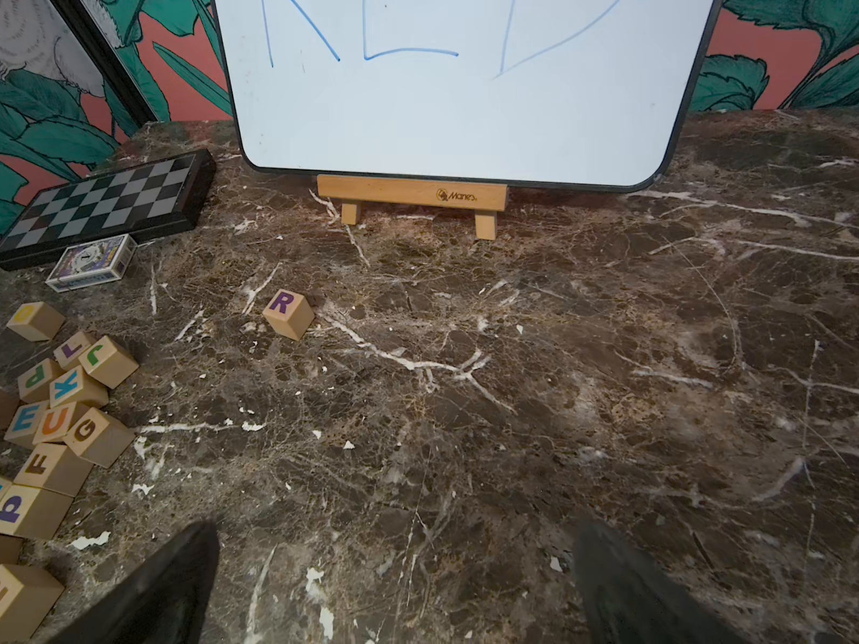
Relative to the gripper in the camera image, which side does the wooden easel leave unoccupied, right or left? left
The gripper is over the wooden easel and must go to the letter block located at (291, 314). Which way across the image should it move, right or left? left
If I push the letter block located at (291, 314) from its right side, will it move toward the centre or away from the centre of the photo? away from the centre
